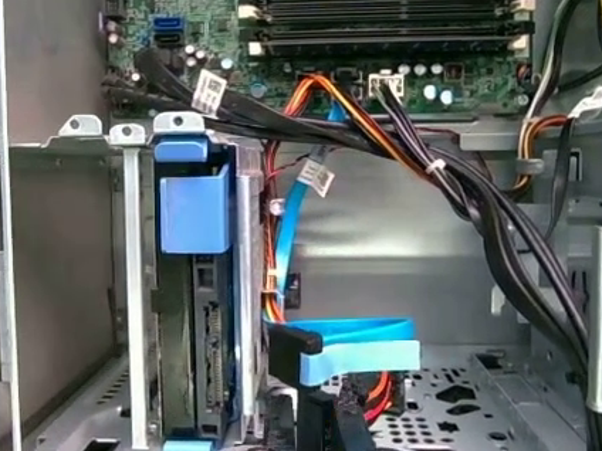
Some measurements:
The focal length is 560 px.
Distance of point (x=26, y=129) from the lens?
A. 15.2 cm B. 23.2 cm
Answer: B
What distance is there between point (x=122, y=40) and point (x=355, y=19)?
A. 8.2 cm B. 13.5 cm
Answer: B
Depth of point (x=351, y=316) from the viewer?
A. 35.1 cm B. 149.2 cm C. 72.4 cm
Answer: A
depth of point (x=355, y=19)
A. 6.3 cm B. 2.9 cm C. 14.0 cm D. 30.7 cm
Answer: D
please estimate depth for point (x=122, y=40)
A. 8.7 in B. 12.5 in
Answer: B
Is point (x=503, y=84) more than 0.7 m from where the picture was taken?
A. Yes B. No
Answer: B
